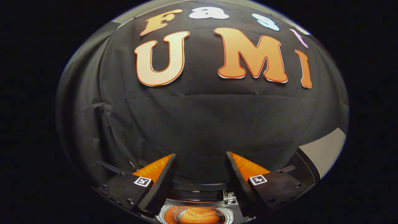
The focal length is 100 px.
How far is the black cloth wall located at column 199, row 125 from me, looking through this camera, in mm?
486 millimeters
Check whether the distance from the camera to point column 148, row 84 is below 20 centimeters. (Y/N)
N
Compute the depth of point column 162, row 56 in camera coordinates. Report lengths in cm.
39.2 centimeters
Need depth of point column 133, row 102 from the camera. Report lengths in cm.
50.6 centimeters
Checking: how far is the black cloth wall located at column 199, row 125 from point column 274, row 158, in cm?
57.8 centimeters
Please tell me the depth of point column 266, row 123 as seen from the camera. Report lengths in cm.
43.9 centimeters
